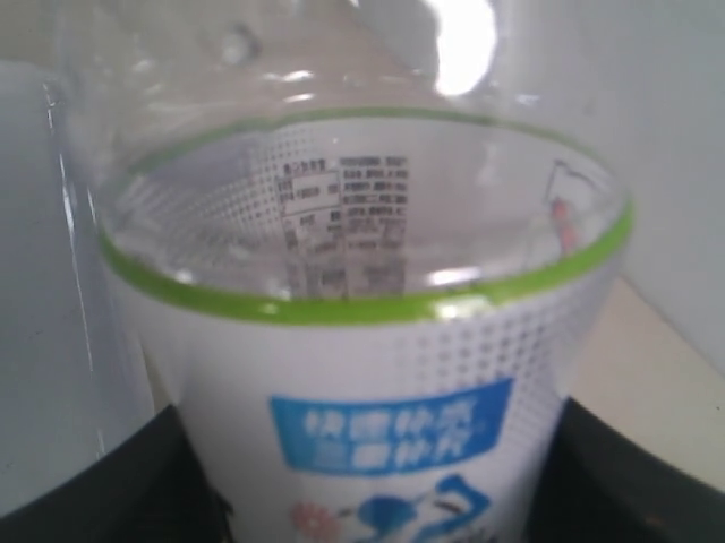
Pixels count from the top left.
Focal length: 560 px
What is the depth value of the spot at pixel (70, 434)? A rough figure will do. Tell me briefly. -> 0.18 meters.
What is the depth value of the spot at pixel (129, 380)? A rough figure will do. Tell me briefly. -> 0.20 meters.
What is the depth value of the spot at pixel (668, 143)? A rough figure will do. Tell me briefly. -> 0.35 meters.
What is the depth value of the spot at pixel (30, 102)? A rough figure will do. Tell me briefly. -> 0.29 meters.
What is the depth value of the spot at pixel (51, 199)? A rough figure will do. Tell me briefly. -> 0.24 meters.
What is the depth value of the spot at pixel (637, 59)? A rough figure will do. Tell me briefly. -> 0.36 meters.
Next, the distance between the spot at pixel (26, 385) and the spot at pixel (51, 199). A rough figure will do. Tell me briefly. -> 0.09 meters
